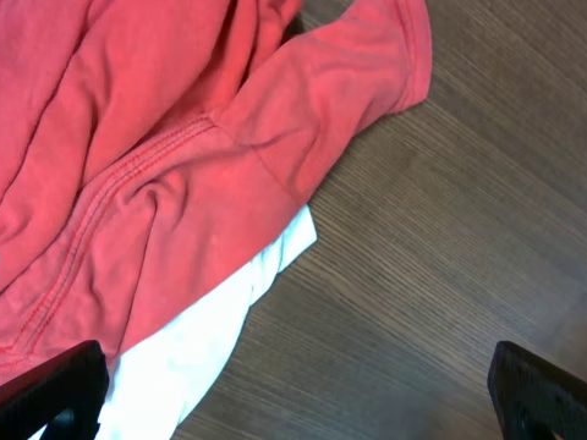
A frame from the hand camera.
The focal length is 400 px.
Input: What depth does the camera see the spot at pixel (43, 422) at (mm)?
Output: 73 mm
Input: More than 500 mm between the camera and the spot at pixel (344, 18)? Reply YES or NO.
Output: NO
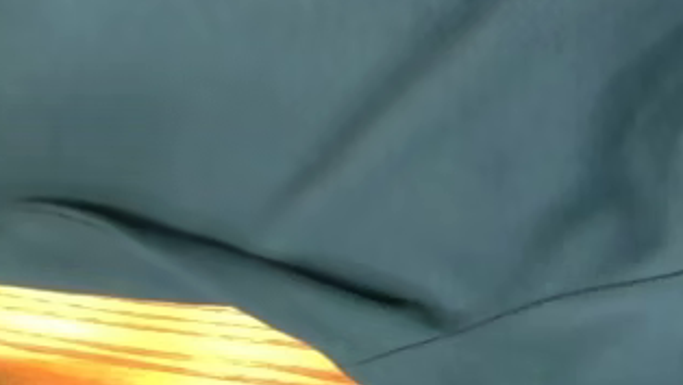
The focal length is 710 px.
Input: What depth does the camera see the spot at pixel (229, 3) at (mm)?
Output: 283 mm
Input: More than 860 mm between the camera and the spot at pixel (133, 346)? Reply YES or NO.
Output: NO
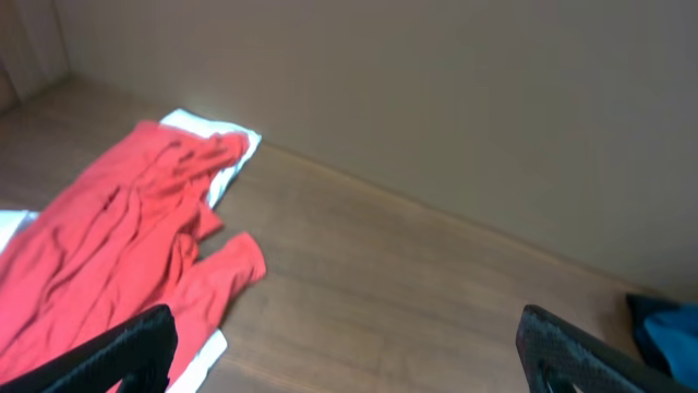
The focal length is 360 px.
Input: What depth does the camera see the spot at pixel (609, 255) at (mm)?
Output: 675 mm
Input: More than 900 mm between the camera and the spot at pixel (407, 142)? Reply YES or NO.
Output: NO
